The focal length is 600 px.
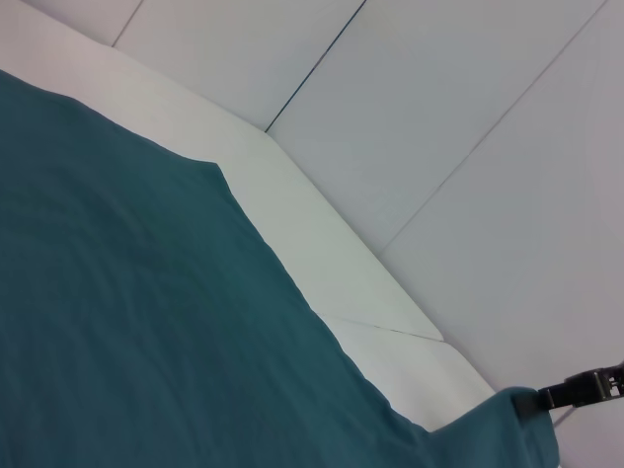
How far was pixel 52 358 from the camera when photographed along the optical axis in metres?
0.33

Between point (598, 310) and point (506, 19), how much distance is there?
1.600 ft

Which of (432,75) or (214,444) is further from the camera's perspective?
(432,75)

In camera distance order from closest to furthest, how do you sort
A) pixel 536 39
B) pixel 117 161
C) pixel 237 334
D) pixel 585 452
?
1. pixel 237 334
2. pixel 117 161
3. pixel 585 452
4. pixel 536 39

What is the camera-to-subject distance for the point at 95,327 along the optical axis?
0.37m

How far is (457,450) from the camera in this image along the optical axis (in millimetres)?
532

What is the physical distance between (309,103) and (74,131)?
26.24 inches

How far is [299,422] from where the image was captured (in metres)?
0.44

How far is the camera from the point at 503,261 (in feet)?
2.99

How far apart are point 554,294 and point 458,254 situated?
0.507ft

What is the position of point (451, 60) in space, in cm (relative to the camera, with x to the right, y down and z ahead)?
(23.6, -29.4, 103.0)

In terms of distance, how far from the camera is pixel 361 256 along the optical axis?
3.182ft

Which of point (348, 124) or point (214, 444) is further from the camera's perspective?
point (348, 124)

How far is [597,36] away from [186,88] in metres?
0.65

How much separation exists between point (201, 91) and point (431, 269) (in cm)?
50.4

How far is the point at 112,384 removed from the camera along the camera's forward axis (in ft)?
1.12

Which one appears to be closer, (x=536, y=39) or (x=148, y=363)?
(x=148, y=363)

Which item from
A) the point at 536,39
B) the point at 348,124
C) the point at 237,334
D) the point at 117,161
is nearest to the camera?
the point at 237,334

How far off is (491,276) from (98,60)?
2.109 feet

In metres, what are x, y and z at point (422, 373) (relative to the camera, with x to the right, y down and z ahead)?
(0.132, 0.168, 0.724)

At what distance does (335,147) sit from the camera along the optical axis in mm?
1129

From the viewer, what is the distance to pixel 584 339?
32.58 inches

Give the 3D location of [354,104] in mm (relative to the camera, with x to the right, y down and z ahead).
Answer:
(80, -242, 1122)
